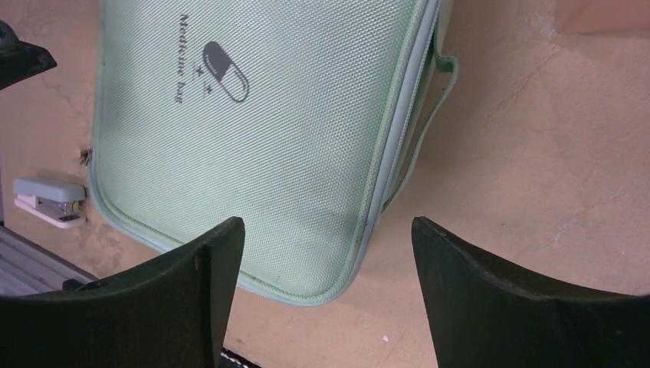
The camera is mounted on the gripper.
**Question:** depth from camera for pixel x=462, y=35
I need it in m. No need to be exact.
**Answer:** 0.22

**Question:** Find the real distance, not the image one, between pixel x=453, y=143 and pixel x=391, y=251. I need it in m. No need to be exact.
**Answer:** 0.10

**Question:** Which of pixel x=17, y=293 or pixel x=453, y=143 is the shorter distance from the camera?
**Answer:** pixel x=453, y=143

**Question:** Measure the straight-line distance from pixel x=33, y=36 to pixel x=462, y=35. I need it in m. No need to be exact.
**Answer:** 0.48

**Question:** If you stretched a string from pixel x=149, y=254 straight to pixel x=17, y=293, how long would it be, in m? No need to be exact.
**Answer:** 0.31

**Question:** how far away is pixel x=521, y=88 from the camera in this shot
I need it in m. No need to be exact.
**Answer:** 0.22

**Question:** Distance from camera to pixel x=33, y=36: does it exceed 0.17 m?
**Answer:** yes

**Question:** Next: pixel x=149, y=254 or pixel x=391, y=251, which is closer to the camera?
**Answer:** pixel x=391, y=251

